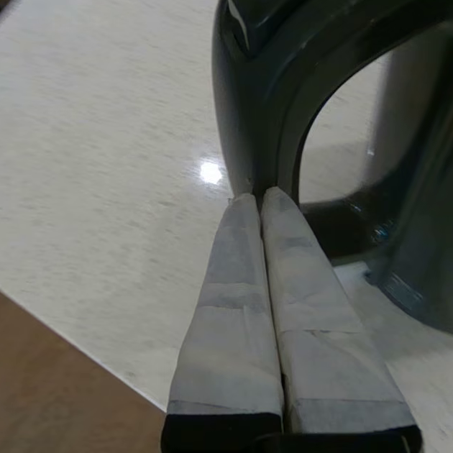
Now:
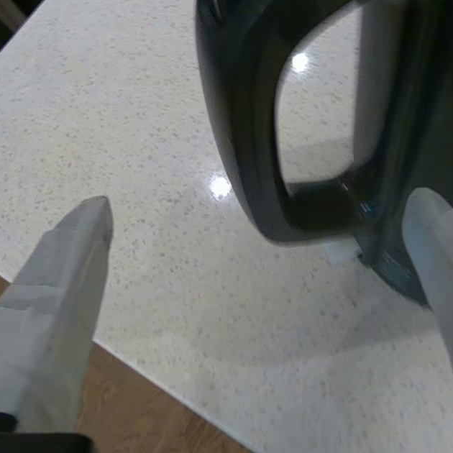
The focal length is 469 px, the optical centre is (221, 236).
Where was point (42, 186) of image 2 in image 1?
[29, 182]
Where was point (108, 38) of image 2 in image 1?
[101, 25]
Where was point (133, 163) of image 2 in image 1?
[125, 162]
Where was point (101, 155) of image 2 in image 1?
[91, 152]
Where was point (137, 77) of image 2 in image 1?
[131, 69]
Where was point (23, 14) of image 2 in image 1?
out of view
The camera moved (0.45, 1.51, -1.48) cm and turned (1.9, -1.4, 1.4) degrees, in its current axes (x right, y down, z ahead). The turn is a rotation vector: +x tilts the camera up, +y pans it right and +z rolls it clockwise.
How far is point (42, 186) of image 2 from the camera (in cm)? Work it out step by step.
Match in image 1: (29, 182)
Lens distortion: small
With the camera's turn undone = (29, 182) rotated by (-1.9, 1.4, -1.4) degrees = (42, 203)
Disparity in y = 203 - 186 = 17 px
Pixels from centre = 203 - 236 = -33 px
Depth = (focal length · move down - pixels from centre · move ahead) / disparity = (469 · 1.51 - (-33) · (-1.48)) / 17 = (708.19 - 48.84) / 17 = 659.35 / 17 = 38.8 cm
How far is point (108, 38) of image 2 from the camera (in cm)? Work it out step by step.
Match in image 1: (101, 25)
Lens distortion: small
With the camera's turn undone = (101, 25) rotated by (-1.9, 1.4, -1.4) degrees = (110, 47)
Disparity in y = 47 - 38 = 9 px, too small to triangulate
Depth ≈ 43.6 cm
